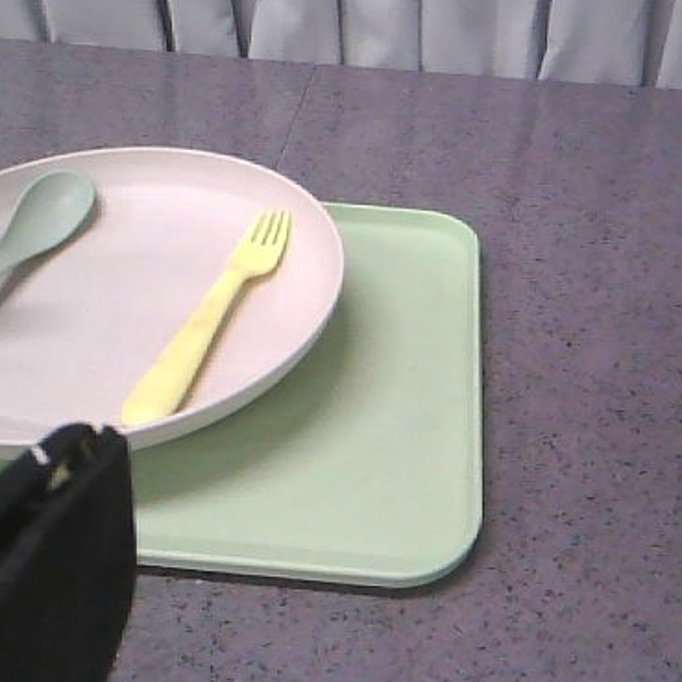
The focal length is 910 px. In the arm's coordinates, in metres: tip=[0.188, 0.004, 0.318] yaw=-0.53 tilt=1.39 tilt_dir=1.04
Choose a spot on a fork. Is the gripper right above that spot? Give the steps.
Fork: pixel (163, 387)
Spot straight below the gripper: below the picture
Offset right in the picture ~ -0.112 m
Offset up in the picture ~ 0.243 m
Picture right, in the arm's axes = (cos(yaw), sin(yaw)) = (cos(-0.53), sin(-0.53)) = (0.863, -0.506)
Picture up, in the arm's axes = (-sin(yaw), cos(yaw)) = (0.506, 0.863)
Move = offset right * picture right + offset up * picture up = -0.112 * (0.863, -0.506) + 0.243 * (0.506, 0.863) = (0.026, 0.266) m
New position = tip + move = (0.188, 0.004) + (0.026, 0.266) = (0.214, 0.270) m
Length of the move = sqrt(0.026**2 + 0.266**2) = 0.267 m
Lined up (within 0.02 m)? 0.267 >= 0.02, so no
